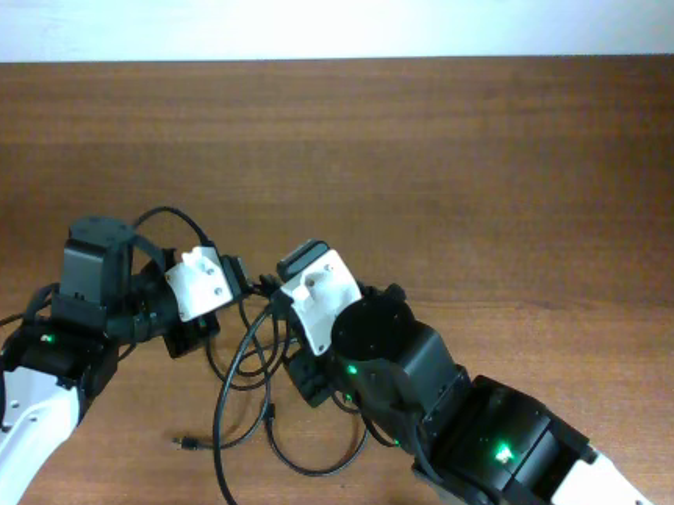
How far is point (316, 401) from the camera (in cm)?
60.4
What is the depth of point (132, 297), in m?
0.665
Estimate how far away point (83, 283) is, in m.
0.598
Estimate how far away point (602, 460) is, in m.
0.448
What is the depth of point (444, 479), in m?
0.467
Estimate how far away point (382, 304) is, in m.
0.478
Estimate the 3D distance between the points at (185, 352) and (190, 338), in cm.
2.0
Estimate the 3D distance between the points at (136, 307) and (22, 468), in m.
0.206
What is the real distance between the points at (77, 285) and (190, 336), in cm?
13.7
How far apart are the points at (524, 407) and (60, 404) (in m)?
0.330
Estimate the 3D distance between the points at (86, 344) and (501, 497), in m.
0.331
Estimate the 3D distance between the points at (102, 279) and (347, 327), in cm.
22.4
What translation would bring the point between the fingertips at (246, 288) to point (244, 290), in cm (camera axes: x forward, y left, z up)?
-1.7, 0.2, -0.1
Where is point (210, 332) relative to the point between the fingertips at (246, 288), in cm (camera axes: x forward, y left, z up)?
-8.5, 3.5, -4.1
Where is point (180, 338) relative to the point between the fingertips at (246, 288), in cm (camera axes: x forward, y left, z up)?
-6.5, 6.6, -4.9
